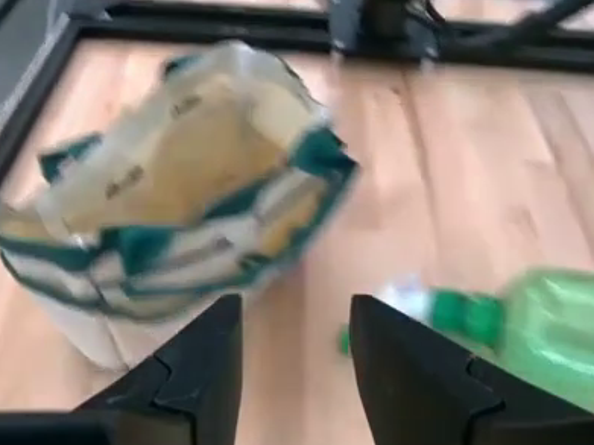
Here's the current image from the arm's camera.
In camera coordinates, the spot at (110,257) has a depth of 230 mm.
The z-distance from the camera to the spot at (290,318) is 369 mm.
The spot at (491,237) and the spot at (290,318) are 196 mm apart.
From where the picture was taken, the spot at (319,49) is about 601 mm away.
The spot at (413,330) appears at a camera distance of 86 mm.
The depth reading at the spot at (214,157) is 364 mm.
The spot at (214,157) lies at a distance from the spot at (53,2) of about 2391 mm.
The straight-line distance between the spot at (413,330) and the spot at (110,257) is 181 mm.
